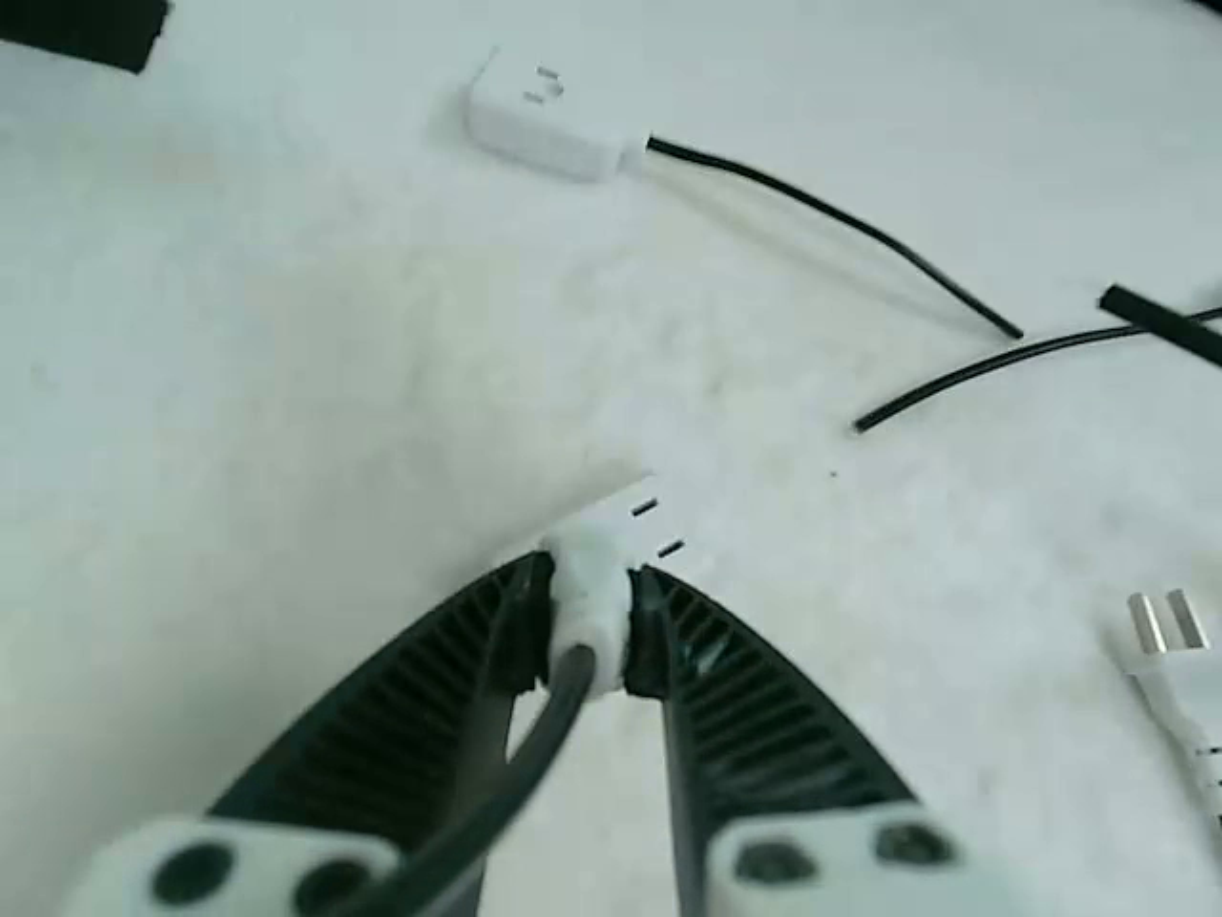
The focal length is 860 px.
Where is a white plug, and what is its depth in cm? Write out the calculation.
Position in the image: (531, 109)
Edge pixels: (470, 89), (644, 147)
Size in pixels = sqrt((644 - 470)^2 + (147 - 89)^2) = 183 px
Real size ≈ 5.6 cm
Distance from the camera = focal length * real size / size in pixels = 860 * 5.6 / 183 = 26.3 cm
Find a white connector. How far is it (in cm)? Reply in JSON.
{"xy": [1180, 679], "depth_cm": 21.9}
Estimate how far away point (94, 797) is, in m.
0.186
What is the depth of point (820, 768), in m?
0.086
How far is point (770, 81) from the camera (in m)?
0.294
